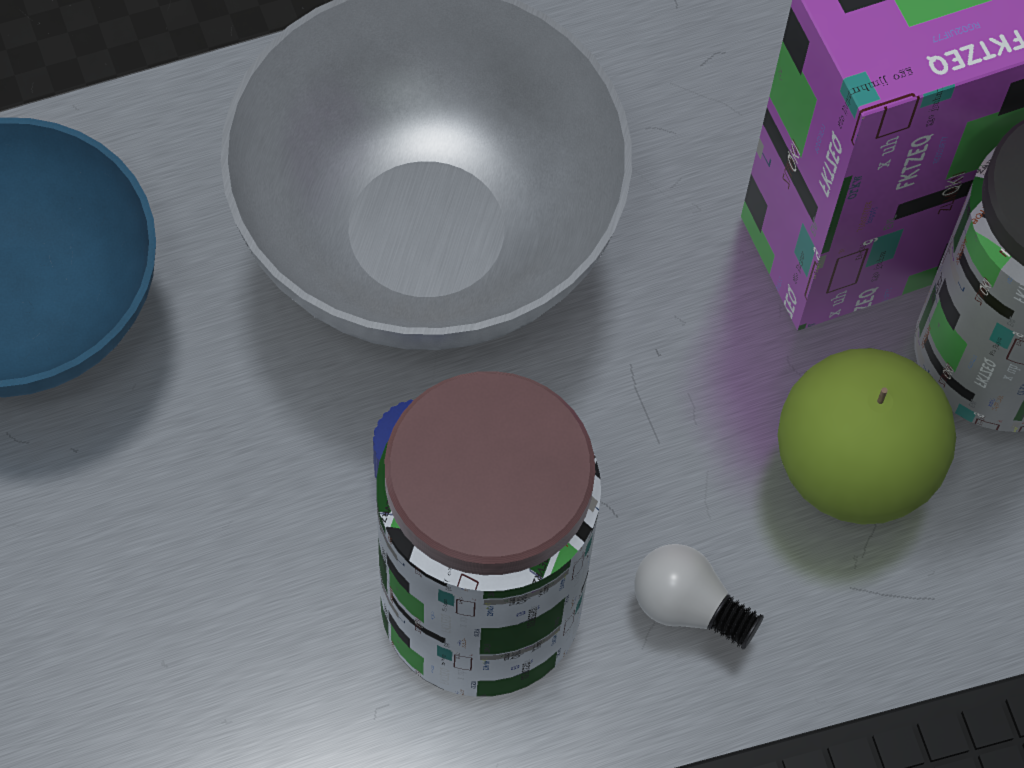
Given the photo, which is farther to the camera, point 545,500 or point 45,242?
point 45,242

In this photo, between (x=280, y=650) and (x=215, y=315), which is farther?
(x=215, y=315)

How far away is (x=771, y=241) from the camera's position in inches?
41.98

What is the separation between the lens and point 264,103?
1.057 m

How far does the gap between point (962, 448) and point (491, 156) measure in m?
0.244

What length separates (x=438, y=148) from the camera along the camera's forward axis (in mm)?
1101

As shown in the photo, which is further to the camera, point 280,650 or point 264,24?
point 264,24

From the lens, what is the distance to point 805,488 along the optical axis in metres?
1.003

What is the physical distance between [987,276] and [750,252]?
154 millimetres

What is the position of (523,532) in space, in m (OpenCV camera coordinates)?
(0.004, 0.053, 0.871)

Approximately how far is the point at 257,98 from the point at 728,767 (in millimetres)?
345

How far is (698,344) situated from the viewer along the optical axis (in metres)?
1.069

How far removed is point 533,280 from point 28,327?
0.218m

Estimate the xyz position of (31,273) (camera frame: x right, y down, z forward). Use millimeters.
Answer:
(-209, -48, 1068)

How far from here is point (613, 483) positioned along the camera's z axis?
103.9cm

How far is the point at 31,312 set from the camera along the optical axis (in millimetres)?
1060

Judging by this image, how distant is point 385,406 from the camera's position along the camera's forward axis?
1051mm

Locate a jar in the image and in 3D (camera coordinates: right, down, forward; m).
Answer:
(485, 532), at (-0.009, 0.053, 0.871)
